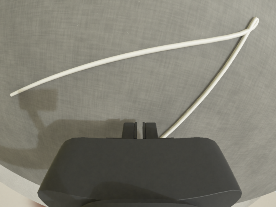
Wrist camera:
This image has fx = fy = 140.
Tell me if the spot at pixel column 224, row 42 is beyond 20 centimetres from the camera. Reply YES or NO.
NO.

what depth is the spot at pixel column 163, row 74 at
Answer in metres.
Approximately 0.137 metres.

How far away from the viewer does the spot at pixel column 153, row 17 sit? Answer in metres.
Approximately 0.112 metres.

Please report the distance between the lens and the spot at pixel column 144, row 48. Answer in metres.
Approximately 0.126 metres.

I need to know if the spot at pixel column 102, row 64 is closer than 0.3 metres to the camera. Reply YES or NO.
YES.

